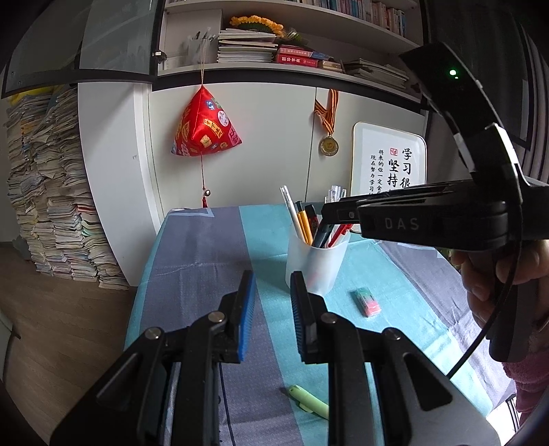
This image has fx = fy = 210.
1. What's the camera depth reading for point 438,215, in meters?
0.067
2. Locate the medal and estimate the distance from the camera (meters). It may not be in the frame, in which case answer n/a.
329,144, 0.653 metres
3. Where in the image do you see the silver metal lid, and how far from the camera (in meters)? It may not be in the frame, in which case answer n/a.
n/a
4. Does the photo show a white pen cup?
Yes.
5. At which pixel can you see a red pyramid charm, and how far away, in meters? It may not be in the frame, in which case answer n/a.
203,128, 0.431 metres
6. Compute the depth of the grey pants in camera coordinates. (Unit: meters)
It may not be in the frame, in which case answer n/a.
n/a
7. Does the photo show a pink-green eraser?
Yes.
